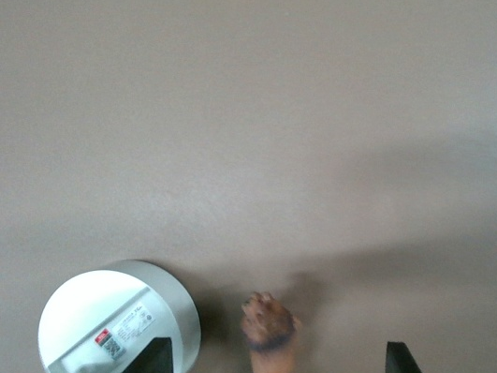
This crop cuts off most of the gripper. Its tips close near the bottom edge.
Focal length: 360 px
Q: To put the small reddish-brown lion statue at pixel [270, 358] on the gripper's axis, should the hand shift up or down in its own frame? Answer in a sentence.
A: Shift down.
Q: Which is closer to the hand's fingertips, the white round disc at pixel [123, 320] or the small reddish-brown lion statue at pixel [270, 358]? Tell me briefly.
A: Nearer: the small reddish-brown lion statue
